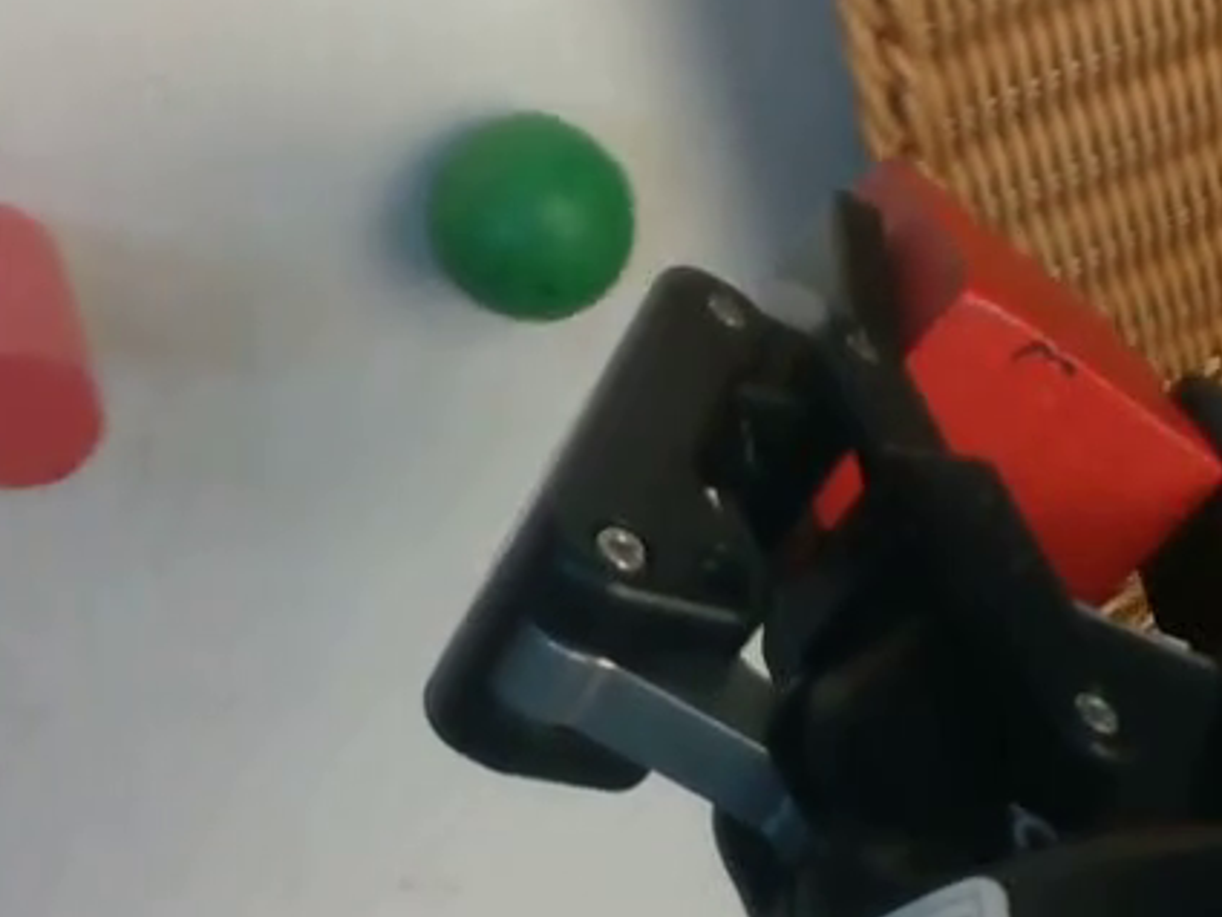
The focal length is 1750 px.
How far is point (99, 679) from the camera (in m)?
0.42
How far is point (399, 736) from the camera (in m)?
0.47
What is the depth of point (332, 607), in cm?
43.9
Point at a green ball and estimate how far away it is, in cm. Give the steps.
Location: (531, 214)
Edges: (456, 143), (604, 292)
Size in pixels = sqrt((604 - 456)^2 + (292 - 143)^2) = 210 px
Physical size ≈ 4.3 cm
Distance from the camera = focal length * physical size / size in pixels = 1750 * 4.3 / 210 = 35.8 cm
